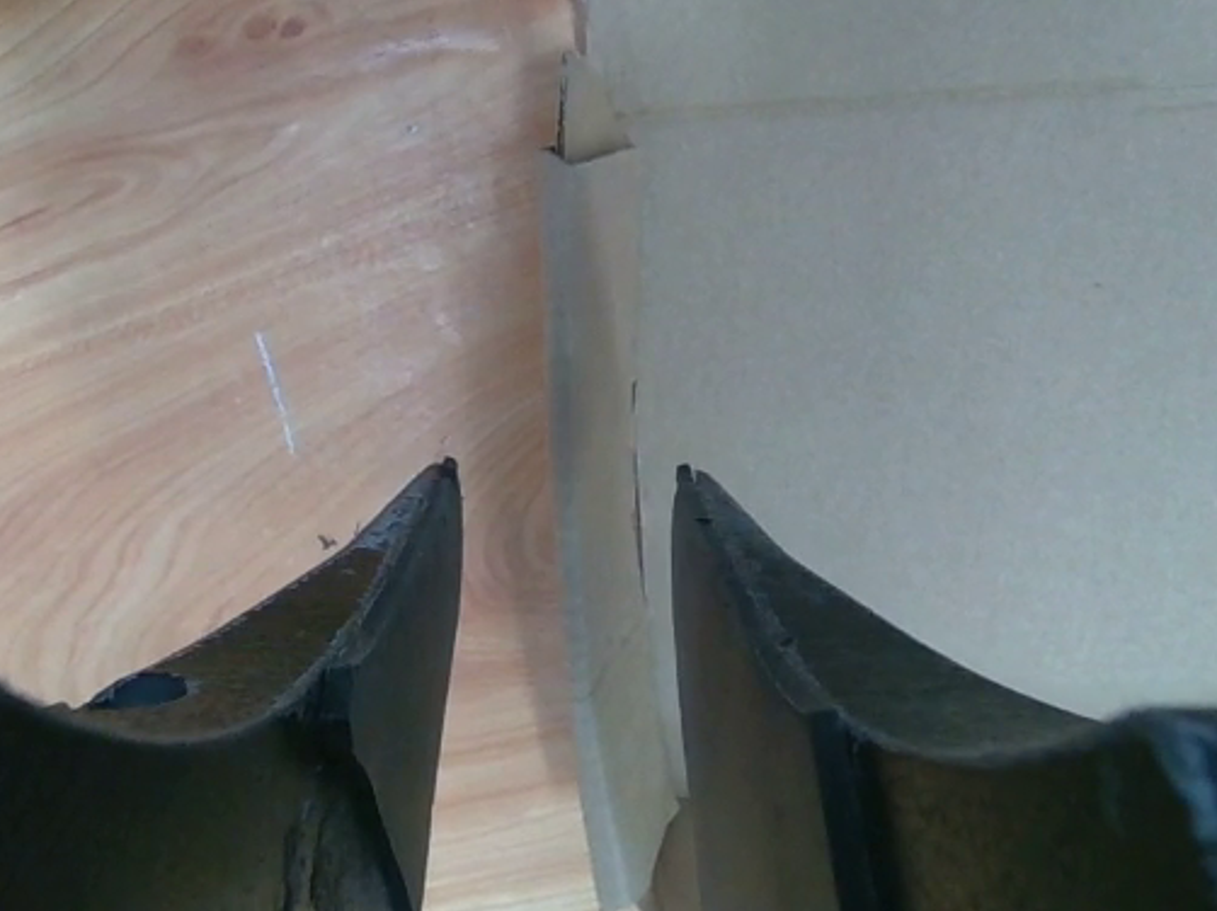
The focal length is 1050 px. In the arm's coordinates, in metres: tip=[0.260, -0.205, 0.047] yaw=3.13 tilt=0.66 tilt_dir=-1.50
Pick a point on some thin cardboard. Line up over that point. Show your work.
Thin cardboard: at (1089, 202)
Going straight down, the gripper lands at: (580, 418)
Offset right in the image ≈ 0.084 m
Offset up in the image ≈ 0.040 m
Image right, in the arm's axes = (cos(yaw), sin(yaw)) = (cos(3.13), sin(3.13)) = (-1.000, 0.012)
Image up, in the arm's axes = (-sin(yaw), cos(yaw)) = (-0.012, -1.000)
Move = offset right × image right + offset up × image up = 0.084 × (-1.000, 0.012) + 0.040 × (-0.012, -1.000) = (-0.084, -0.039) m
Goal = tip + move = (0.260, -0.205) + (-0.084, -0.039) = (0.176, -0.244) m
Distance to move = √((-0.084)² + (-0.039)²) = 0.093 m
Lined up already (within 0.02 m)? 0.093 ≥ 0.02, so no
